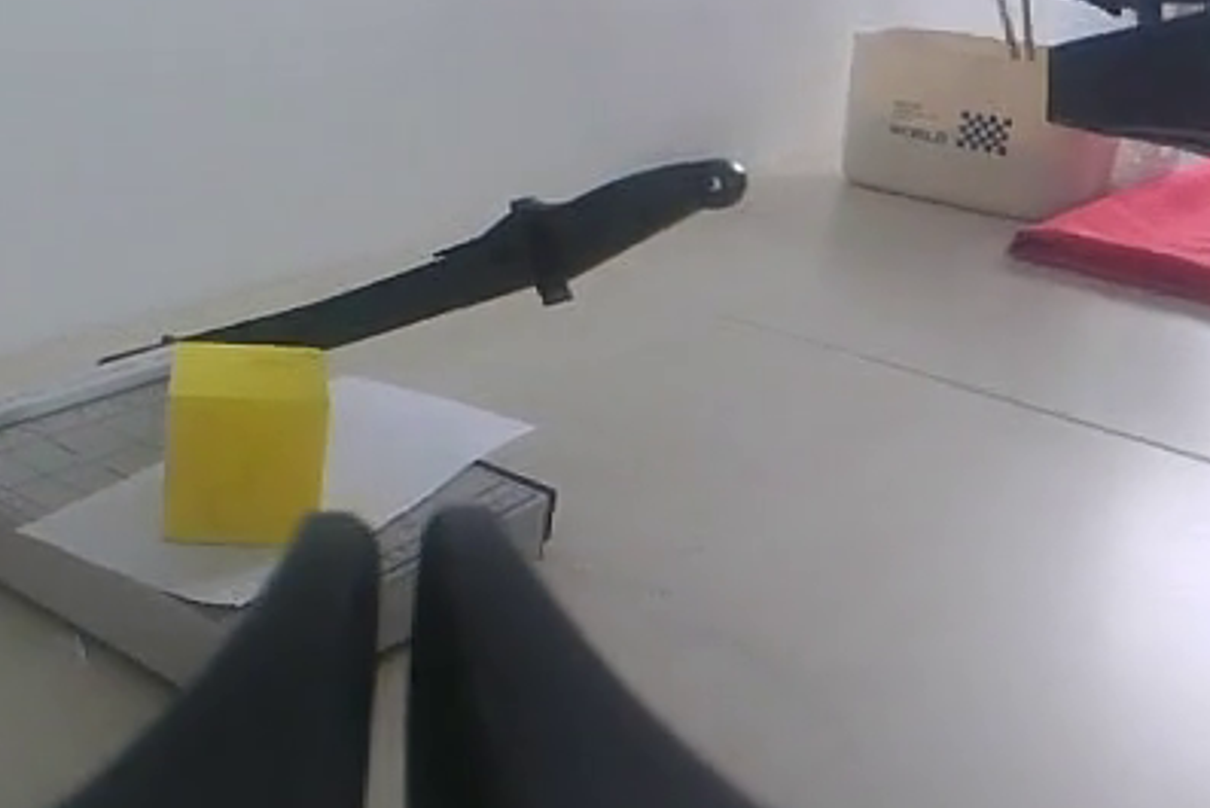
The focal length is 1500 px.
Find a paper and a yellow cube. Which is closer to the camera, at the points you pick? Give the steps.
Paper: pixel (397, 446), depth ≈ 67.0 cm
Yellow cube: pixel (248, 404), depth ≈ 56.5 cm
Depths: 56.5 < 67.0
Answer: yellow cube
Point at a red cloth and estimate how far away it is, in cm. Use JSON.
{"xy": [1208, 233], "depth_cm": 133.2}
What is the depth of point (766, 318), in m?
1.021
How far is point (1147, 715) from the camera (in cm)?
57.2
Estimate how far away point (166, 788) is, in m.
0.074
